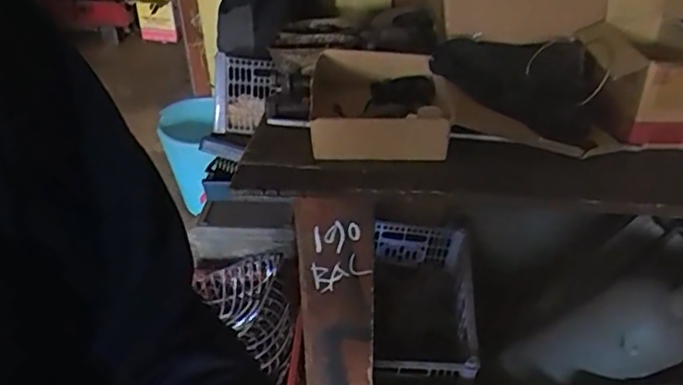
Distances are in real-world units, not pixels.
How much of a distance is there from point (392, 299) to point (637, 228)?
1.963 ft

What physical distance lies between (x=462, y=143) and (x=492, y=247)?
22.23 inches

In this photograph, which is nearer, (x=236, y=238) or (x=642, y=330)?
(x=642, y=330)

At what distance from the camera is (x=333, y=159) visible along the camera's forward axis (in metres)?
0.919

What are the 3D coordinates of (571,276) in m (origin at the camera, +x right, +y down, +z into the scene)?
(0.521, 0.190, 1.380)

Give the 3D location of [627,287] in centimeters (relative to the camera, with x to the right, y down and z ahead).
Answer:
(45.0, 14.9, 95.6)

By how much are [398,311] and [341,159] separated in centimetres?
69.7

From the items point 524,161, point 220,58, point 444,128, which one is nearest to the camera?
point 444,128

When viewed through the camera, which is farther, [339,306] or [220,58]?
[220,58]

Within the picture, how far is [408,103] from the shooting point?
1.049m

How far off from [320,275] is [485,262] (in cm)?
70.9

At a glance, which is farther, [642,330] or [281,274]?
[281,274]

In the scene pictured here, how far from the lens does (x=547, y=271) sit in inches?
56.32

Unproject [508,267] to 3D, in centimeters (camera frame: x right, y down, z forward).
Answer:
(41.6, 18.8, 151.7)

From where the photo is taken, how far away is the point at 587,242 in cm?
127.0

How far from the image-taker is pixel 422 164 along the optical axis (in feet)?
2.992

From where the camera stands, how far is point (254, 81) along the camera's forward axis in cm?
144.8

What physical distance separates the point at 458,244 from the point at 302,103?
2.213 feet

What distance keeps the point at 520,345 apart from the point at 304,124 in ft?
2.010

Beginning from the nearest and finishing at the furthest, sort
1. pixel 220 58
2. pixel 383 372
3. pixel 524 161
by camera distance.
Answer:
1. pixel 524 161
2. pixel 383 372
3. pixel 220 58

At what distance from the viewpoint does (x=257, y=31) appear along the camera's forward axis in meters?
1.476

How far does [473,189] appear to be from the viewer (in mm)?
854

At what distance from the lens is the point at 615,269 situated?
1264mm
